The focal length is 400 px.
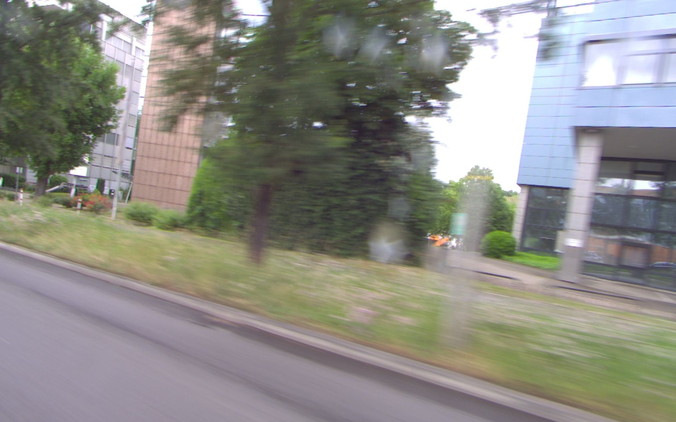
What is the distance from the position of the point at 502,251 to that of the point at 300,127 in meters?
23.3

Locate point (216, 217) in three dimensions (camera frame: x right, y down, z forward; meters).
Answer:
(-5.05, 0.28, 16.62)

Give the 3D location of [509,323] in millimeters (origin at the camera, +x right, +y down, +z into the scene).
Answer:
(2177, 1378, 5137)

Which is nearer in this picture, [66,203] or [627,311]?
[627,311]

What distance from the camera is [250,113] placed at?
590 cm

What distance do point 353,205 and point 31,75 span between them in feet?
36.7

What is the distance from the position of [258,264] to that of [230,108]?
9.23 ft

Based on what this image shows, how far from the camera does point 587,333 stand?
4691mm

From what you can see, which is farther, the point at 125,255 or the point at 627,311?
the point at 627,311

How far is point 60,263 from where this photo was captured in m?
8.03

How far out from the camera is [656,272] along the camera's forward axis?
2009 cm

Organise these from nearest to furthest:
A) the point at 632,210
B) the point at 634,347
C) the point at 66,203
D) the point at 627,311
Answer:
the point at 634,347, the point at 627,311, the point at 632,210, the point at 66,203

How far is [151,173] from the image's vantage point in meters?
35.7

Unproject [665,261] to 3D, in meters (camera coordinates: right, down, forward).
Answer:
(15.92, 2.37, 19.94)

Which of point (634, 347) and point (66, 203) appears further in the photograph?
point (66, 203)

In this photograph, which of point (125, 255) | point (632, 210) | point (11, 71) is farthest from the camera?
point (632, 210)

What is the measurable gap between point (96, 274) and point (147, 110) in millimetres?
32699

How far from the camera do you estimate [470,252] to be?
4880 mm

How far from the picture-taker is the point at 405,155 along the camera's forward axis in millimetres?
12951

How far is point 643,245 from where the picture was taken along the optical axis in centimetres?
2049

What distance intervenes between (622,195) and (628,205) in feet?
1.80

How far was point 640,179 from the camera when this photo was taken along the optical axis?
23901mm

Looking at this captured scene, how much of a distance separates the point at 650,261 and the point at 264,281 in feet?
70.3
